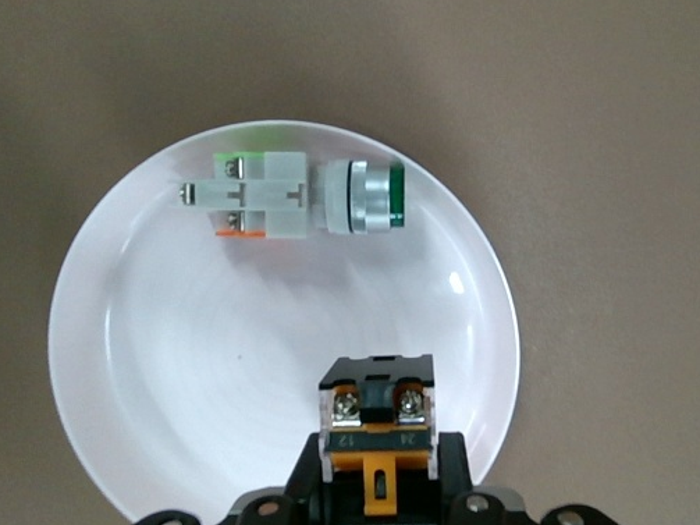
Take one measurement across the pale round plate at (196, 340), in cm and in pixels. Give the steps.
Real size: about 18.1 cm
Edges: (49, 352), (505, 278)
Size in the image = sqrt((505 - 49)^2 + (352 - 278)^2) = 462 px
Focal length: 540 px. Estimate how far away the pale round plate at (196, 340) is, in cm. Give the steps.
Depth = focal length * real size / size in the image = 540 * 18.1 / 462 = 21.2 cm
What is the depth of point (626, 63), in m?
0.215
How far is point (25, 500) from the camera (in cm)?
23.2
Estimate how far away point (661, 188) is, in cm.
22.1
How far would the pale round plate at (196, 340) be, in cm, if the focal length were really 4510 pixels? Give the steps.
Depth = focal length * real size / size in the image = 4510 * 18.1 / 462 = 176.7 cm
